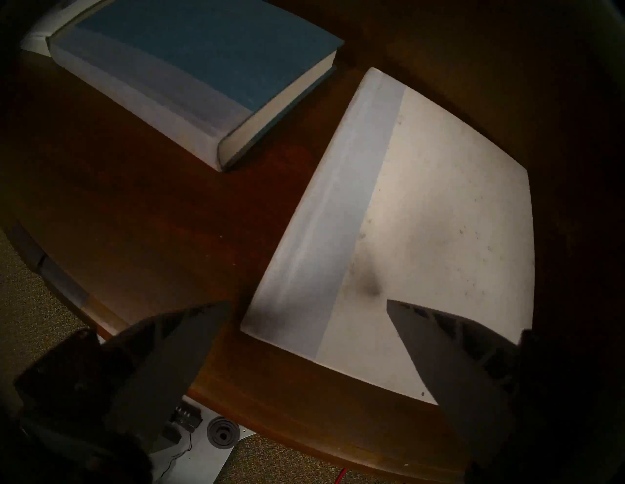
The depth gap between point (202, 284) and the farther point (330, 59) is two inches.
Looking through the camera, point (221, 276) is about five inches away.
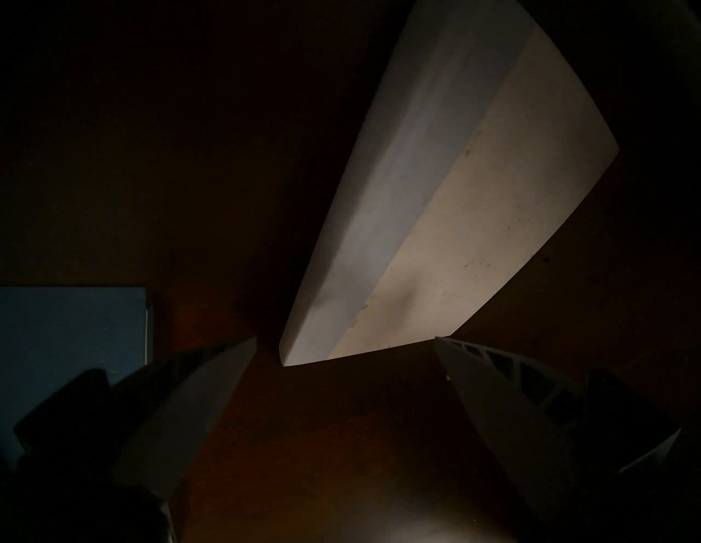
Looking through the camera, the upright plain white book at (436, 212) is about five inches away.
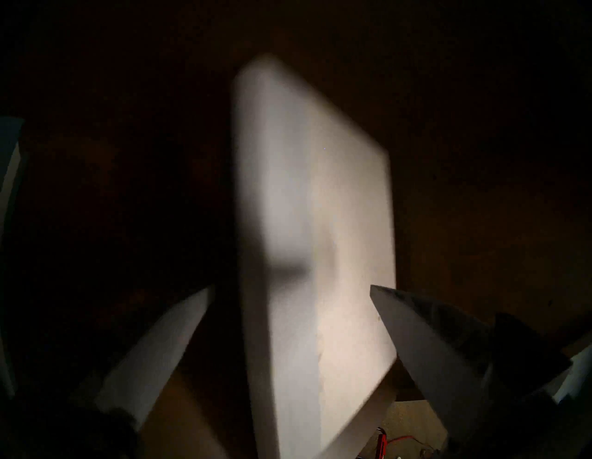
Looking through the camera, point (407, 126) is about nine inches away.
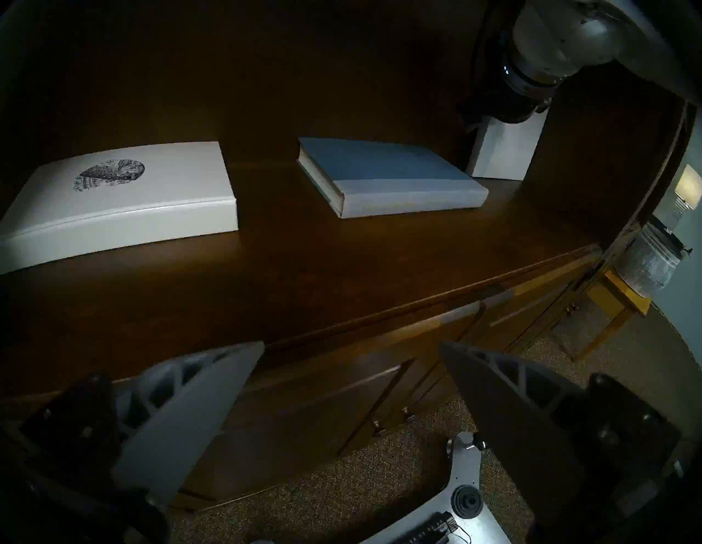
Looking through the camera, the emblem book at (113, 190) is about eight inches away.
